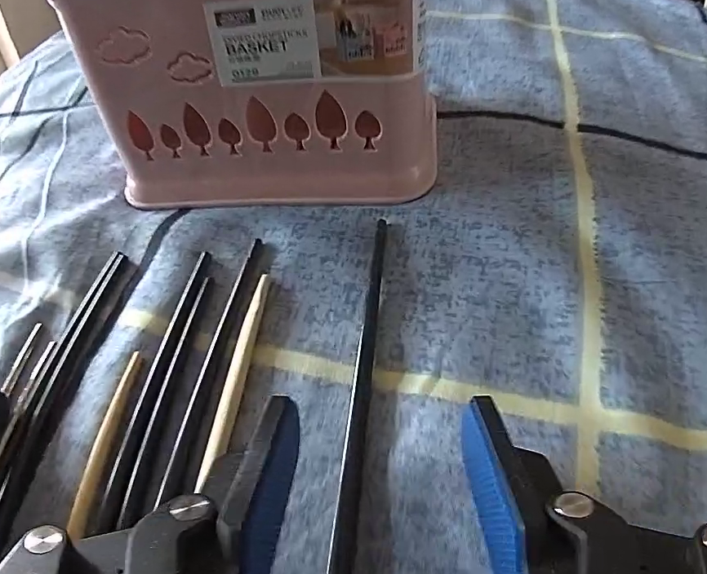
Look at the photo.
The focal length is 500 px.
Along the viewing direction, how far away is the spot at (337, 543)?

about 119 mm

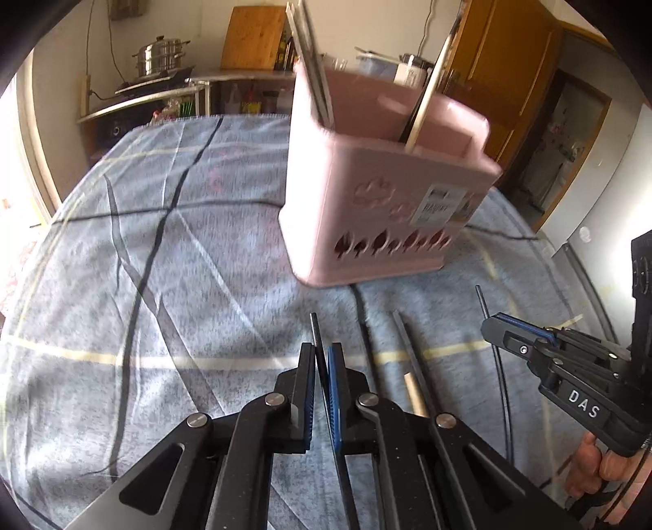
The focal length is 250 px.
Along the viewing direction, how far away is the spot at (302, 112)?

about 119 mm

